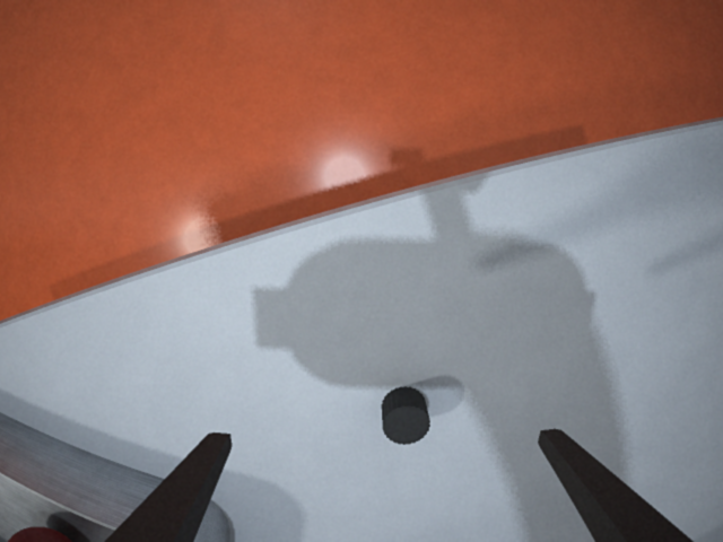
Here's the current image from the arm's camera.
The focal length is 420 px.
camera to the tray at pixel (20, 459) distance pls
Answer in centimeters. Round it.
17 cm.
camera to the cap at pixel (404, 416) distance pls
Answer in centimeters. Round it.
17 cm.
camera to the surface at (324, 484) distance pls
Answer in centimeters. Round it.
20 cm.
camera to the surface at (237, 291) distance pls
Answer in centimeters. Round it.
17 cm.
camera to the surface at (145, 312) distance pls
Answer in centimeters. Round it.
17 cm.
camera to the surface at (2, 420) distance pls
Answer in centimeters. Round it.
19 cm.
